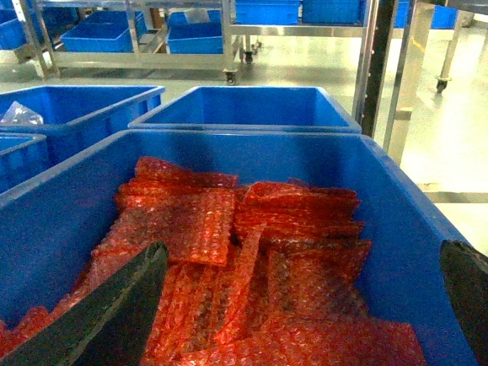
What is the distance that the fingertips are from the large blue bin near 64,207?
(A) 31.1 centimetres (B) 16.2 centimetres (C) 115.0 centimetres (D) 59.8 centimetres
A
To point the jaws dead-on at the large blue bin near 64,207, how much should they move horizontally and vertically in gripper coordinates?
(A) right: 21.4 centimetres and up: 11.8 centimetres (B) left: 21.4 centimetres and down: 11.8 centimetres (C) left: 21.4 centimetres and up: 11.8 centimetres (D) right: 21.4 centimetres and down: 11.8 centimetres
B
